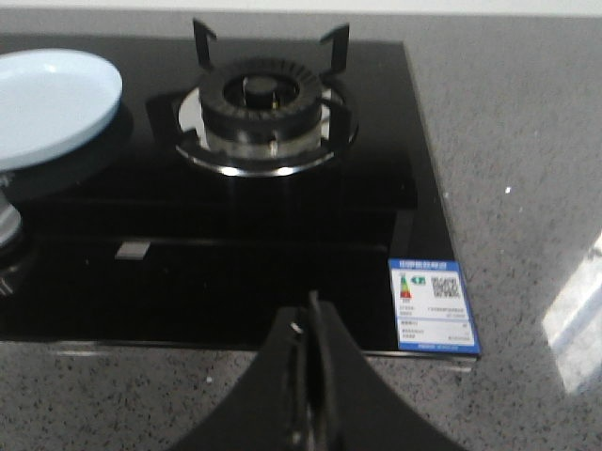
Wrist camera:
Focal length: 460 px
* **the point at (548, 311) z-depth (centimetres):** 29
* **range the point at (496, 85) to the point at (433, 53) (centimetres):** 9
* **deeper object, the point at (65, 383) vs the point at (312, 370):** point at (65, 383)
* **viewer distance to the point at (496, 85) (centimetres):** 49
